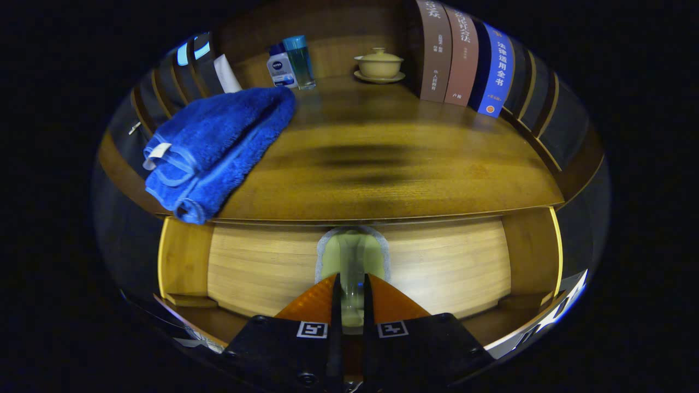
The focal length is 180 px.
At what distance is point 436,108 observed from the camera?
0.18 metres

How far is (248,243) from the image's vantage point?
22.7 cm

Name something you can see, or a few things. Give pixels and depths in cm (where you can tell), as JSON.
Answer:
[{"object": "saucer", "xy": [379, 81], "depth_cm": 22.2}, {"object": "clear drawer handle", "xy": [351, 262]}]

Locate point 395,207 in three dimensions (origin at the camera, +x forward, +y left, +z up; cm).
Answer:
(11.8, -2.9, -0.3)

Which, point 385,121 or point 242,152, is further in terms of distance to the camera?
point 385,121

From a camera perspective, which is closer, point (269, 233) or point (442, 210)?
point (442, 210)

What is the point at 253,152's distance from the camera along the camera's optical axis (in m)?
0.15

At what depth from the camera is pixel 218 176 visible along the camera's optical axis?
0.12m

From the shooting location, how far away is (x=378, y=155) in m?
0.14

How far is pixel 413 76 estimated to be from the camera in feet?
0.60

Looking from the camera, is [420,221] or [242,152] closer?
[420,221]

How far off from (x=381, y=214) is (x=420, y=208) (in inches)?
1.08

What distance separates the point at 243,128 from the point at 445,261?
11.09 inches

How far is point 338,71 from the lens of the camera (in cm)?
27.1

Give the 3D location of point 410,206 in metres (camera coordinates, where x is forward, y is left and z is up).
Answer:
(0.117, -0.039, -0.002)

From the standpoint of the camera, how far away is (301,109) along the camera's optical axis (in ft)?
0.66

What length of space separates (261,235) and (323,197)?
0.16 metres
